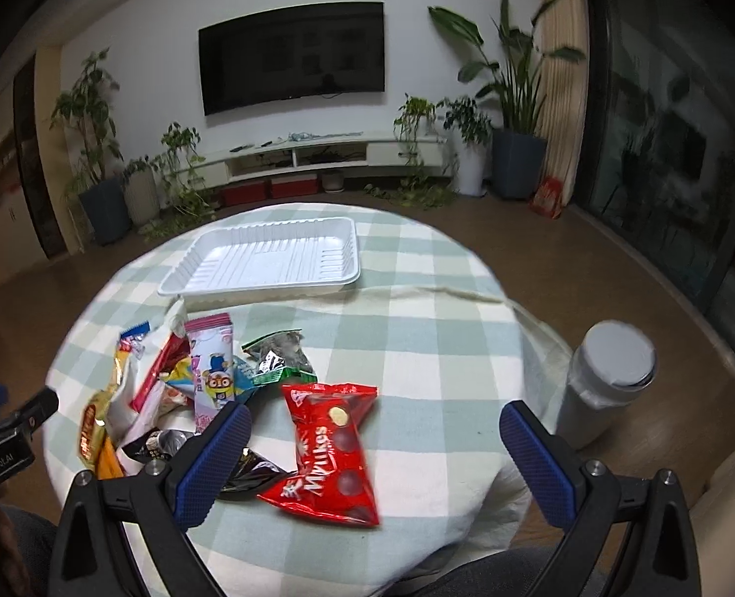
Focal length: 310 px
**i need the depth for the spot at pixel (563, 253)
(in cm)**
~147.7 centimetres.

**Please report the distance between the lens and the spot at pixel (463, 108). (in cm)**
~168.9 centimetres.

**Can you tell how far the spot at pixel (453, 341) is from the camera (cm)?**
~26.9 centimetres.

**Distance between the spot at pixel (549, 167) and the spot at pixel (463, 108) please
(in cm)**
~95.7 centimetres.

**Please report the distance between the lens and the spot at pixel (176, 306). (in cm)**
~28.2 centimetres.

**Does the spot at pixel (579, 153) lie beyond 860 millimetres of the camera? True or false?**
True.

